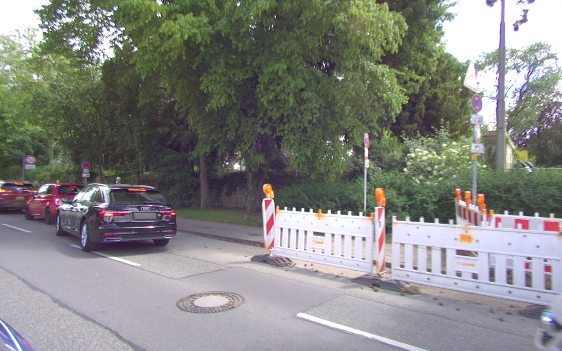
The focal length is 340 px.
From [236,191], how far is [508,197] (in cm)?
1347

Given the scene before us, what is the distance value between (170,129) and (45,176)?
23.6 metres

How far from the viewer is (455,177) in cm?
1024

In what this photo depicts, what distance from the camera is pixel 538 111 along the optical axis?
65976mm

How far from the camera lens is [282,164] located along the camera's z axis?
19.2 m

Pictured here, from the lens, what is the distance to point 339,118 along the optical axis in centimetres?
1173

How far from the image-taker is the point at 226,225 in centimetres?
1193

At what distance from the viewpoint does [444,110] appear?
2393 cm

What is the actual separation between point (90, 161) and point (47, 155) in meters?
16.3

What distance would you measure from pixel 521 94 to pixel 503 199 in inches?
2681

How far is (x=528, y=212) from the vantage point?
26.5 ft

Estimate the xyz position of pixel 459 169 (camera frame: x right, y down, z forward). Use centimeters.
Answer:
(561, -19, 1062)

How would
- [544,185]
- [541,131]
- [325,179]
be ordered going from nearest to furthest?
[544,185] < [325,179] < [541,131]

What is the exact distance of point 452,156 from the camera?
420 inches

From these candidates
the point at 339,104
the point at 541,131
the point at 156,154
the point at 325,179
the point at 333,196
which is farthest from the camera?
the point at 541,131

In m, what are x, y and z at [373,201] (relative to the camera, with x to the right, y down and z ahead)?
(2.60, 0.70, 9.52)

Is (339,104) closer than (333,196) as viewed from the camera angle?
No

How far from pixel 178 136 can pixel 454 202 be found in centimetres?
1434

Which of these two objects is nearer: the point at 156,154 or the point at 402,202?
the point at 402,202

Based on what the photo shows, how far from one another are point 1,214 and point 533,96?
72136mm

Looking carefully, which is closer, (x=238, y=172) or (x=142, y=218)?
(x=142, y=218)

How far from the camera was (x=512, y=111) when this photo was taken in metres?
63.5

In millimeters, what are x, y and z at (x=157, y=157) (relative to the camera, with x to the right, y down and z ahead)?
(-6757, -943, 18688)
